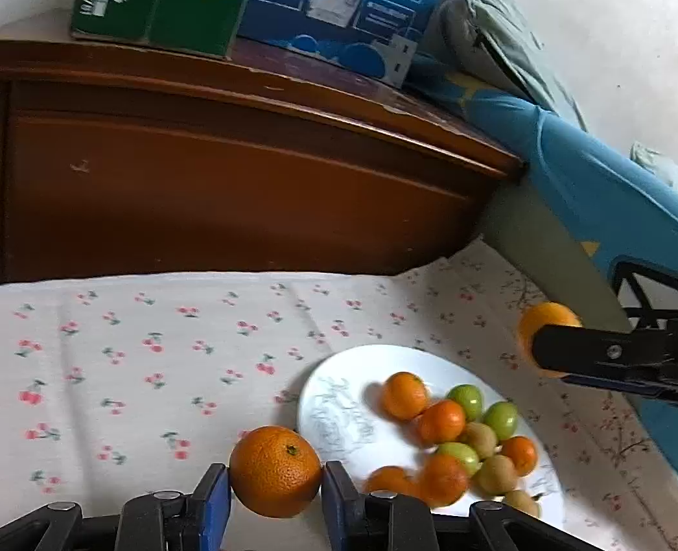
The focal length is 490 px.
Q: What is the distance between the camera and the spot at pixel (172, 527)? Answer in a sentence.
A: In camera coordinates, the spot at pixel (172, 527) has a depth of 90 millimeters.
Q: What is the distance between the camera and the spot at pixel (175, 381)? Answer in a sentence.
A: In camera coordinates, the spot at pixel (175, 381) has a depth of 275 millimeters.
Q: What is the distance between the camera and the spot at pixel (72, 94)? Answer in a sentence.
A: In camera coordinates, the spot at pixel (72, 94) has a depth of 290 millimeters.
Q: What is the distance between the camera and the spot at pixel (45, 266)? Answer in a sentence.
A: In camera coordinates, the spot at pixel (45, 266) has a depth of 355 millimeters.
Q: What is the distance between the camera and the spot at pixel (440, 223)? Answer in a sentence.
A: In camera coordinates, the spot at pixel (440, 223) has a depth of 487 millimeters.
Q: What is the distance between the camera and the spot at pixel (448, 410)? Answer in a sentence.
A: In camera coordinates, the spot at pixel (448, 410) has a depth of 306 millimeters.
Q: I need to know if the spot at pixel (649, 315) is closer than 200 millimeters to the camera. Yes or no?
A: no
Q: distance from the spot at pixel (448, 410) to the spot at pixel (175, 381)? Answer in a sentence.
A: The distance of the spot at pixel (448, 410) from the spot at pixel (175, 381) is about 177 millimeters.
